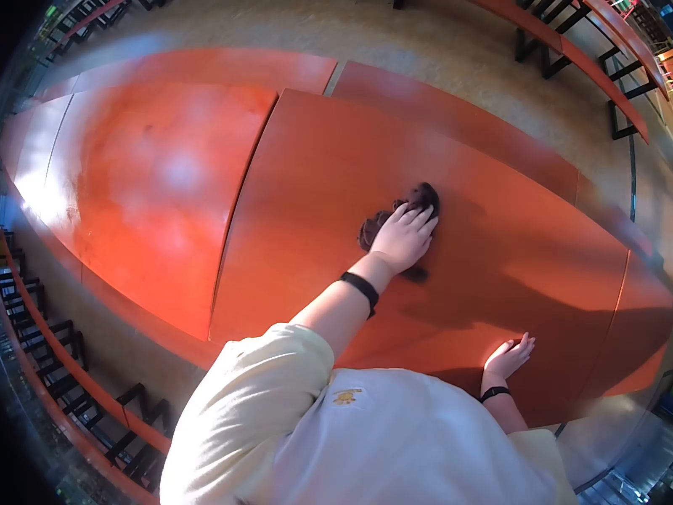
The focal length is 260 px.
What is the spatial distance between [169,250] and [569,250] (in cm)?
99.0

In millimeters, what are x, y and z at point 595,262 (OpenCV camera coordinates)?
(741, 37, 467)

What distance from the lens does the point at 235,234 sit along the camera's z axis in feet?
1.684

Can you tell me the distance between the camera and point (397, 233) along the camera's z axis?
0.450 metres

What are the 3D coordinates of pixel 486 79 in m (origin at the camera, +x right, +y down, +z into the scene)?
(0.894, -1.074, 1.129)

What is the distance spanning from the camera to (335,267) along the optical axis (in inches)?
19.30

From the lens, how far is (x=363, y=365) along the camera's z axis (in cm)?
53.5

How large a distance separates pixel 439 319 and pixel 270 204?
0.413 metres

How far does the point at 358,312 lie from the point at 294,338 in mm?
118

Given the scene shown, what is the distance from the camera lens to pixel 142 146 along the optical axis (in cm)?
51.4

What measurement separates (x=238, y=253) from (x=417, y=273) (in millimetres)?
364

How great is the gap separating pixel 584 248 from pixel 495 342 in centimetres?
37.3

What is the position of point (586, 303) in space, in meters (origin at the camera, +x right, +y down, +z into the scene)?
(0.729, 0.165, 0.483)

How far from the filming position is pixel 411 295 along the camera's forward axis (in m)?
0.495

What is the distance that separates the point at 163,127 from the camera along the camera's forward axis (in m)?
0.505

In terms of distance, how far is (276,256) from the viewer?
0.501 meters

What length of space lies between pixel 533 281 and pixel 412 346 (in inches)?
12.89

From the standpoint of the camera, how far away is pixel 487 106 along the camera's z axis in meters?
1.156
